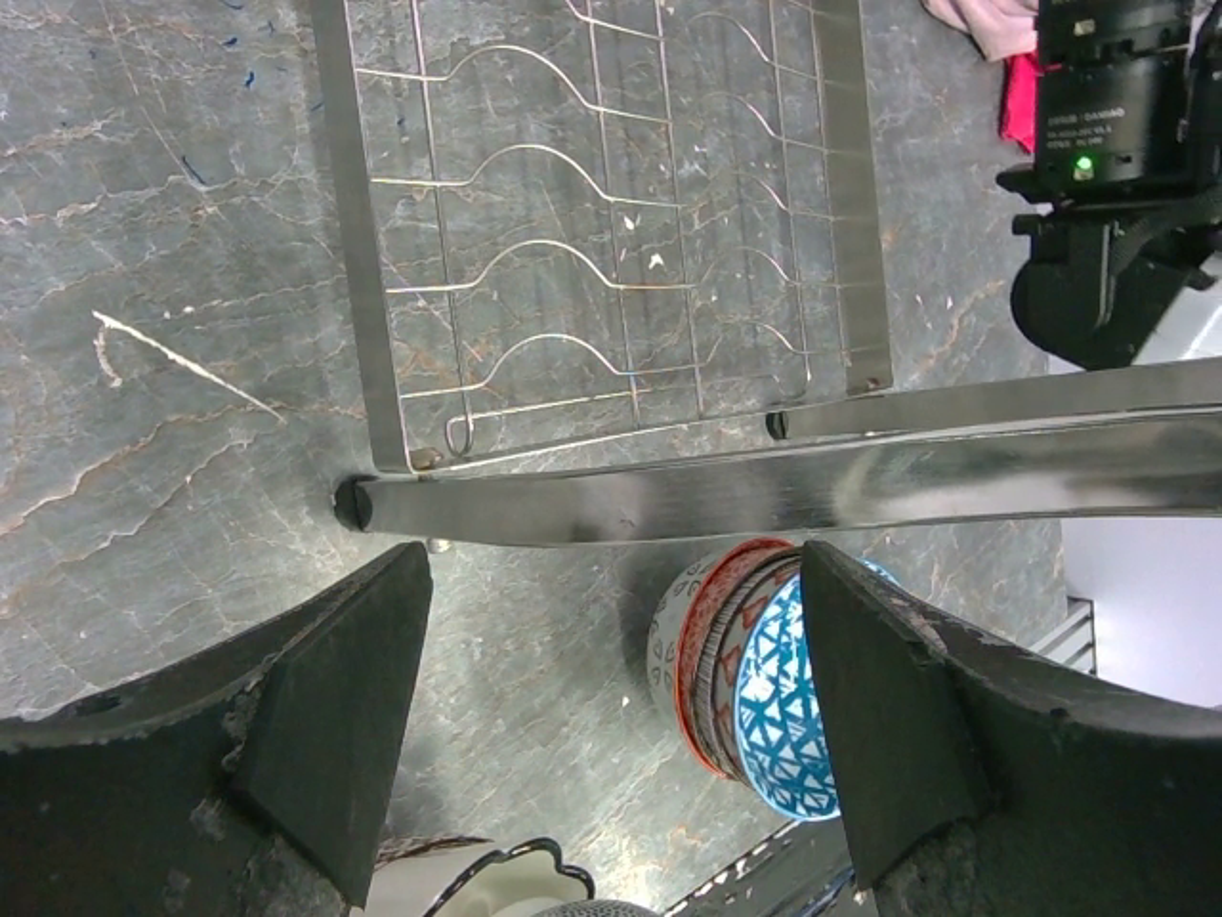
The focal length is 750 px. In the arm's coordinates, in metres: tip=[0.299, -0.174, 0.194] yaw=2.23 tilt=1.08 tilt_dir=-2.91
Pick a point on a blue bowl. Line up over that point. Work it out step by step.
Blue bowl: pixel (778, 725)
Spot straight below the gripper: (329, 527)
Gap right in the image ≈ 0.151 m
Gap up in the image ≈ -0.083 m
Image right, in the arm's axes = (cos(yaw), sin(yaw)) = (cos(2.23), sin(2.23)) = (-0.612, 0.790)
Image up, in the arm's axes = (-sin(yaw), cos(yaw)) = (-0.790, -0.612)
Move = gap right × image right + gap up × image up = 0.151 × (-0.612, 0.790) + (-0.083) × (-0.790, -0.612) = (-0.027, 0.170) m
Goal = tip + move = (0.299, -0.174) + (-0.027, 0.170) = (0.272, -0.004) m
Distance to move = √((-0.027)² + 0.170²) = 0.172 m
Already lined up (within 0.02 m)? 0.172 ≥ 0.02, so no
